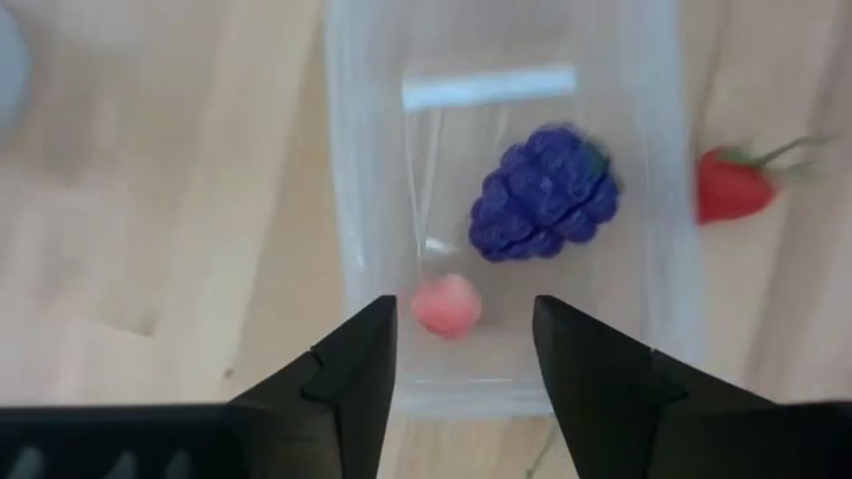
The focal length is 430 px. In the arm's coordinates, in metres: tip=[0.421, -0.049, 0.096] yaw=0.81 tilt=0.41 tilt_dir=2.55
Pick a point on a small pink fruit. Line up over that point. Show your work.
Small pink fruit: pixel (446, 305)
Going straight down, the gripper lands at: (466, 297)
Gap right in the picture ≈ -0.009 m
Gap up in the picture ≈ -0.003 m
Picture right, in the arm's axes = (cos(yaw), sin(yaw)) = (cos(0.81), sin(0.81)) = (0.689, 0.724)
Picture up, in the arm's axes = (-sin(yaw), cos(yaw)) = (-0.724, 0.689)
Move = gap right · picture right + gap up · picture up = -0.009 · (0.689, 0.724) + (-0.003) · (-0.724, 0.689) = (-0.004, -0.009) m
New position = tip + move = (0.421, -0.049) + (-0.004, -0.009) = (0.417, -0.058) m
Length of the move = √((-0.004)² + (-0.009)²) = 0.010 m
Lined up already (within 0.02 m)? 0.010 < 0.02, so yes
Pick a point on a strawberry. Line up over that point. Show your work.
Strawberry: pixel (732, 186)
Going straight down, the gripper lands at: (466, 297)
Gap right in the picture ≈ 0.104 m
Gap up in the picture ≈ 0.044 m
Picture right, in the arm's axes = (cos(yaw), sin(yaw)) = (cos(0.81), sin(0.81)) = (0.689, 0.724)
Picture up, in the arm's axes = (-sin(yaw), cos(yaw)) = (-0.724, 0.689)
Move = gap right · picture right + gap up · picture up = 0.104 · (0.689, 0.724) + 0.044 · (-0.724, 0.689) = (0.040, 0.106) m
New position = tip + move = (0.421, -0.049) + (0.040, 0.106) = (0.461, 0.057) m
Length of the move = √(0.040² + 0.106²) = 0.113 m
Lined up already (within 0.02 m)? 0.113 ≥ 0.02, so no
